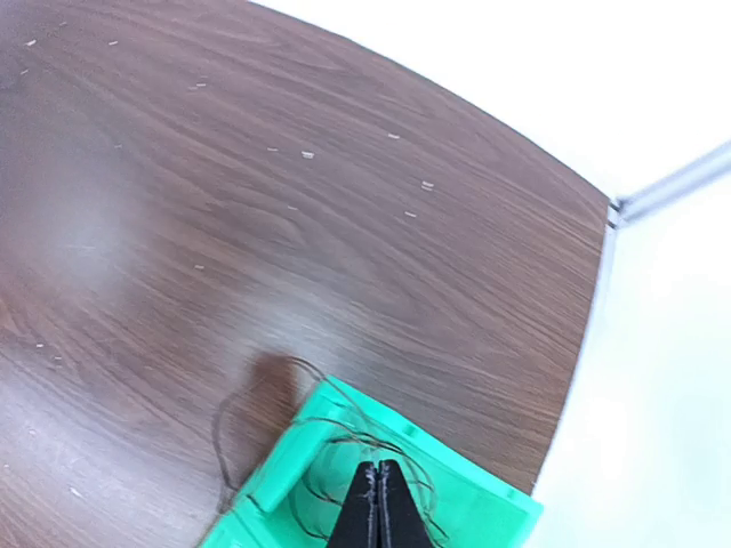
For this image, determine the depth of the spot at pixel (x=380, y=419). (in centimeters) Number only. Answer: 21.8
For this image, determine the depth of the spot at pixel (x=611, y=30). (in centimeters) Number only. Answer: 26.1
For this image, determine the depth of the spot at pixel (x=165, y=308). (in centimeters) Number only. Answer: 27.2
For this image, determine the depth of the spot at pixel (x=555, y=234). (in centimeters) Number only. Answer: 37.5
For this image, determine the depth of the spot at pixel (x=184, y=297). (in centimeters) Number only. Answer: 27.8
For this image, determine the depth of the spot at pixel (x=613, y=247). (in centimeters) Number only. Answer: 40.3
